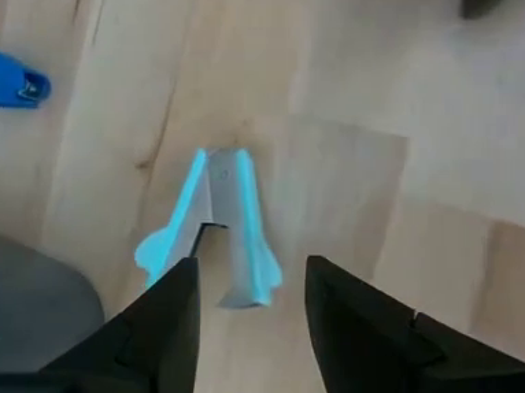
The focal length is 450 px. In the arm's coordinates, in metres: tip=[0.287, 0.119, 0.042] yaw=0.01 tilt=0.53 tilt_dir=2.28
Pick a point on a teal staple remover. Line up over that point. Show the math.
Teal staple remover: at (246, 208)
Spot straight below the gripper: (303, 265)
Offset right in the picture ≈ -0.018 m
Offset up in the picture ≈ 0.019 m
Picture right, in the arm's axes = (cos(yaw), sin(yaw)) = (cos(0.01), sin(0.01)) = (1.000, 0.010)
Picture up, in the arm's axes = (-sin(yaw), cos(yaw)) = (-0.010, 1.000)
Move = offset right · picture right + offset up · picture up = -0.018 · (1.000, 0.010) + 0.019 · (-0.010, 1.000) = (-0.018, 0.019) m
Goal = tip + move = (0.287, 0.119) + (-0.018, 0.019) = (0.269, 0.138) m
Length of the move = √((-0.018)² + 0.019²) = 0.026 m
Already lined up (within 0.02 m)? 0.026 ≥ 0.02, so no
